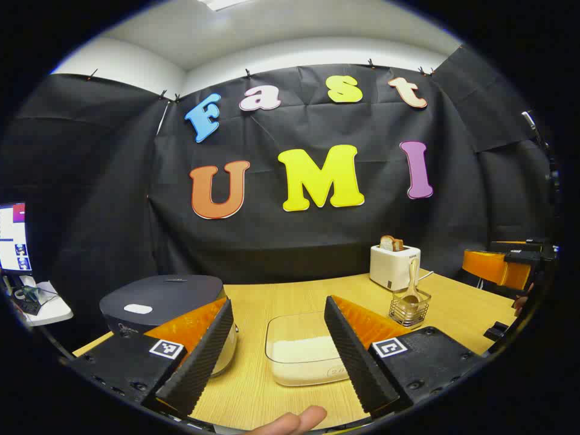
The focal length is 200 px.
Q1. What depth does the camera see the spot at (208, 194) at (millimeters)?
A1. 817 mm

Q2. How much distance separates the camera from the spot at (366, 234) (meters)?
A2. 0.732 m

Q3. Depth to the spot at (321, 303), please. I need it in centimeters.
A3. 53.9 cm

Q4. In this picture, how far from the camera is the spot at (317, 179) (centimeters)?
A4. 75.7 cm

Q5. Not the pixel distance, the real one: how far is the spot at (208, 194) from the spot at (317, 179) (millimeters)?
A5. 489 mm

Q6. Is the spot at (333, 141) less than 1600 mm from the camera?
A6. yes

